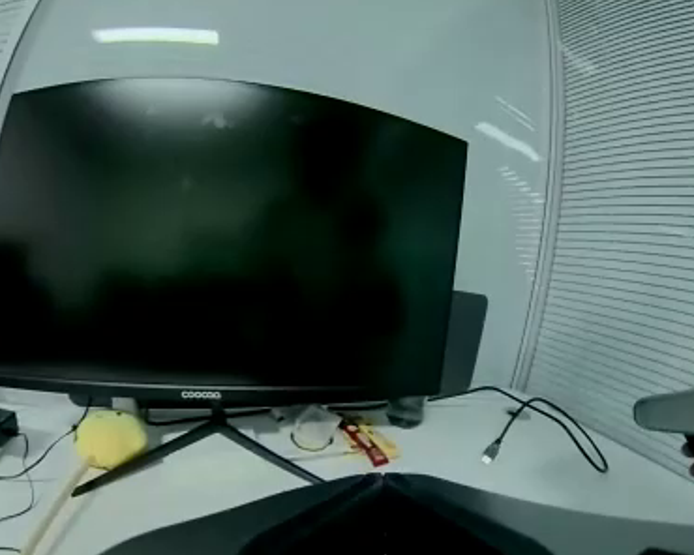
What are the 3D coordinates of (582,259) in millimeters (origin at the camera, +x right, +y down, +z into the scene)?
(586, -72, 582)

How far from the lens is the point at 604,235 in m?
0.530

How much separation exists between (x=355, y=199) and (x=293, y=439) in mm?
317

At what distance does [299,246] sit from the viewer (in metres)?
0.305

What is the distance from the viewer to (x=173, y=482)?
24.8cm

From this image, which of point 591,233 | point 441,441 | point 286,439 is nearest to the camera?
point 286,439

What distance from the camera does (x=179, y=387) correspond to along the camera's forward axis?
0.269 meters

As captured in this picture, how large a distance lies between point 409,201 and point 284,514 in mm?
334

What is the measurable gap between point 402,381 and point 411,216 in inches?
8.17

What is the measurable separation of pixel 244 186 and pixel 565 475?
583 millimetres

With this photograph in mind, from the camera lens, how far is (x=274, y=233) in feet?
0.980

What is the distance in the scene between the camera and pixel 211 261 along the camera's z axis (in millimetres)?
282

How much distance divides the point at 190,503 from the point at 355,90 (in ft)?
2.221

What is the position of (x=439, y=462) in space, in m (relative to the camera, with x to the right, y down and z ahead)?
(0.130, 0.263, 0.333)

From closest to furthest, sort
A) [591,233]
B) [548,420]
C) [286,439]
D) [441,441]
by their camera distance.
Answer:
[286,439] < [441,441] < [548,420] < [591,233]

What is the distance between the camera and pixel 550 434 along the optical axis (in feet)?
1.339

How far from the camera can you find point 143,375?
26.1 centimetres

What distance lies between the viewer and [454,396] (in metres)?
0.566

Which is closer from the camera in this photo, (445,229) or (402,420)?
(445,229)

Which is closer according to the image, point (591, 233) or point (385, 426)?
point (385, 426)

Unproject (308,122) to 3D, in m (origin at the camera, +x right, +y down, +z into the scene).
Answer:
(-0.044, -0.171, 0.306)

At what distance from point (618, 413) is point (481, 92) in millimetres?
815
